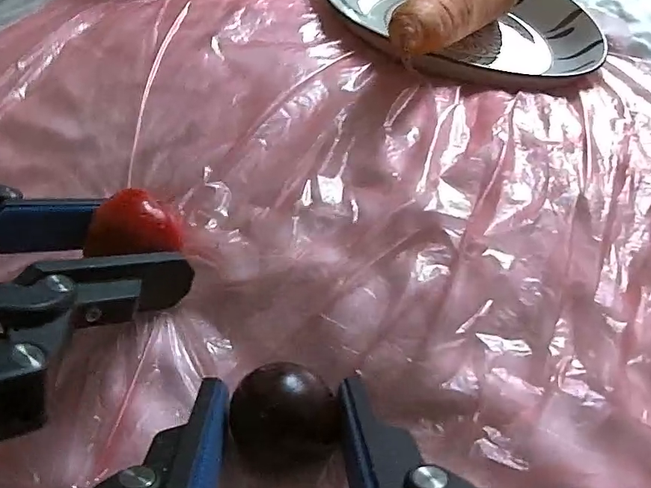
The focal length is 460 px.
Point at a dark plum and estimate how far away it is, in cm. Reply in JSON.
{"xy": [284, 421], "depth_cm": 10.5}
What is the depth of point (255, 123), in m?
0.18
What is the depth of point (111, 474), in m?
0.11
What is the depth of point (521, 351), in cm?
11.9
